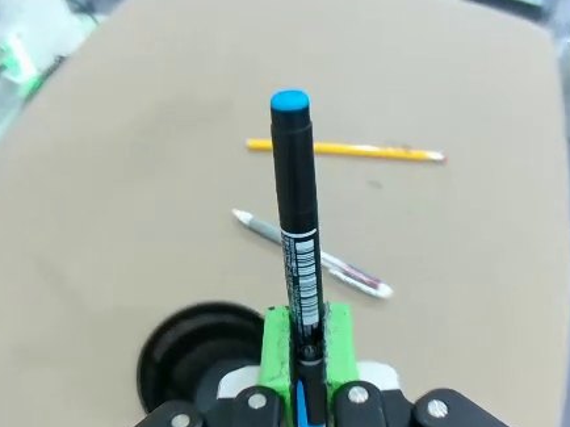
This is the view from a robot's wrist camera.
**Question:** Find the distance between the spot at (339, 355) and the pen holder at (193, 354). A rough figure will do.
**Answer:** The distance is about 7 inches.

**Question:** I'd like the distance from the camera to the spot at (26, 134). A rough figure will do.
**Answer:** Close to 19 inches.

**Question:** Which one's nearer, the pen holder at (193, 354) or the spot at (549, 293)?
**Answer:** The pen holder at (193, 354), it seems.

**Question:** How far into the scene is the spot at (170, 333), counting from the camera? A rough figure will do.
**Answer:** Maybe 10 inches.

